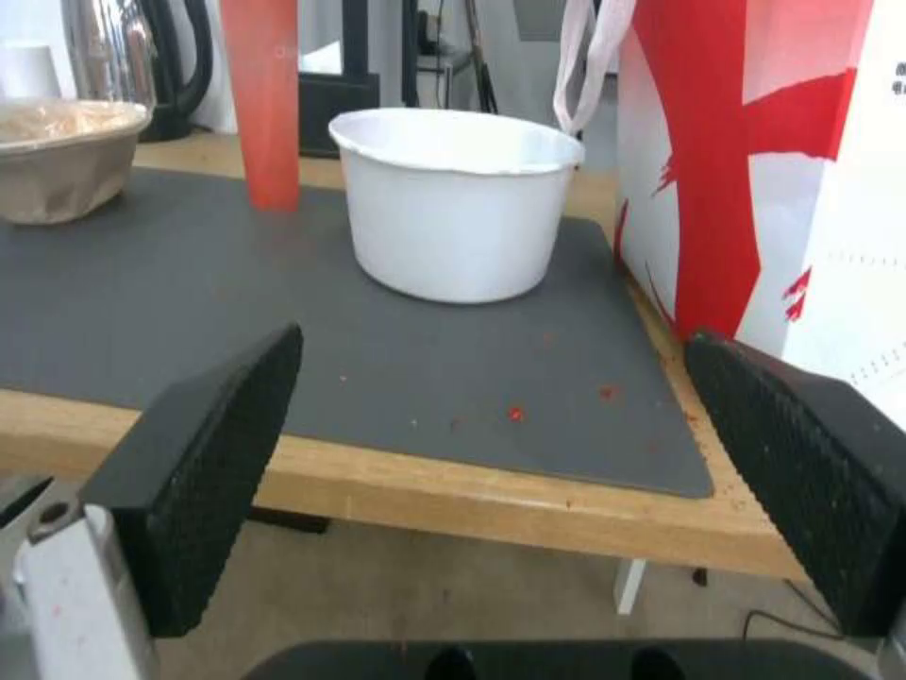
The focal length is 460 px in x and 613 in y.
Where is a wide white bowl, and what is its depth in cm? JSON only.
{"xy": [456, 201], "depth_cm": 33.2}
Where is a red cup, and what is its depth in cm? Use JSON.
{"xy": [260, 95], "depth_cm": 47.7}
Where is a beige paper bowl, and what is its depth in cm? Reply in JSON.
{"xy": [67, 157], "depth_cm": 42.1}
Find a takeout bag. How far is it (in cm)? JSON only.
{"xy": [784, 161], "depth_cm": 22.6}
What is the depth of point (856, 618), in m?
0.07
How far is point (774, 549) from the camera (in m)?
0.21
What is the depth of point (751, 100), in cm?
23.9
